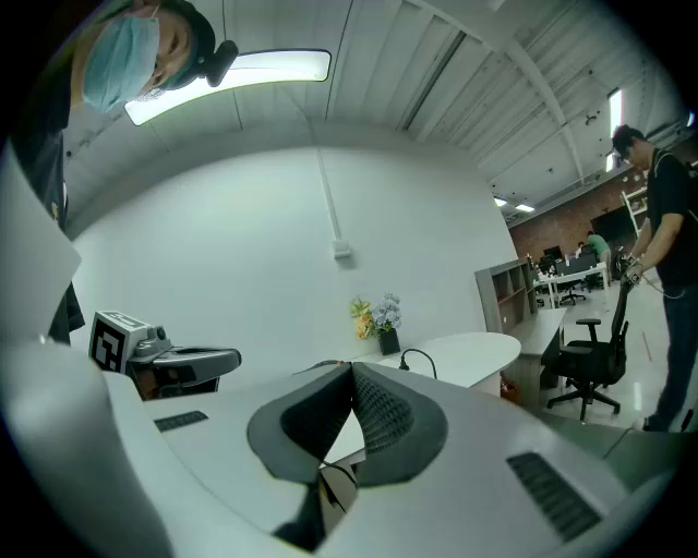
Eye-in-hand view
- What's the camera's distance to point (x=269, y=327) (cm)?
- That's 75 cm.
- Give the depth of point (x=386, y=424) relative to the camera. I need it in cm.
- Estimated at 7 cm.
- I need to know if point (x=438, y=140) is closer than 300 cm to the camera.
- Yes
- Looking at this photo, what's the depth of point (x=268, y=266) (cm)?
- 80 cm from the camera.
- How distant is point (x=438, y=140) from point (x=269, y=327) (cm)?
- Close to 252 cm.
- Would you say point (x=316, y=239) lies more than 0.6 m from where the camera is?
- Yes
